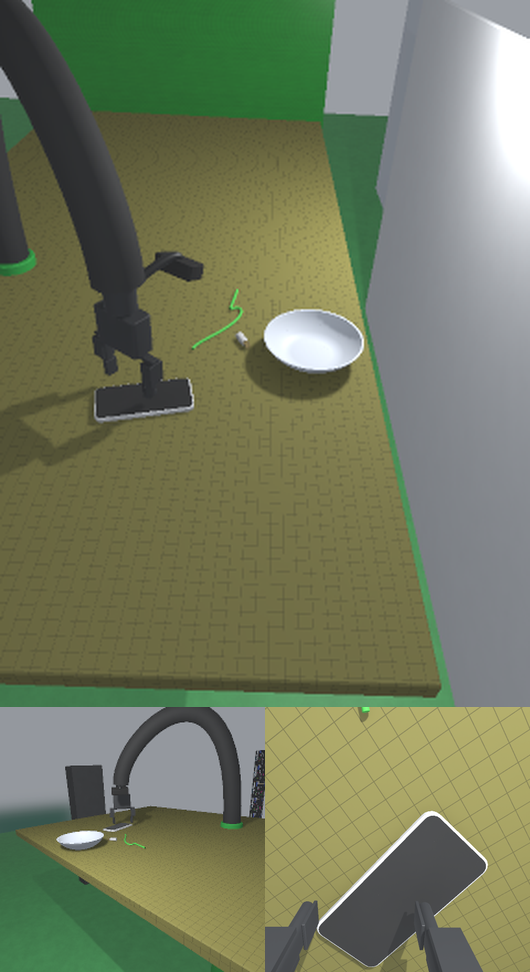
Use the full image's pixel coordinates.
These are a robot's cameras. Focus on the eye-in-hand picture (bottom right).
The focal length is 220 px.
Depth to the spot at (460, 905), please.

19.7 cm

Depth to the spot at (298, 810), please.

16.2 cm

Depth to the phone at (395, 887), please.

17.8 cm

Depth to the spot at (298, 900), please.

18.5 cm

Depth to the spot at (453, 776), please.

16.3 cm

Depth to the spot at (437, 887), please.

18.1 cm

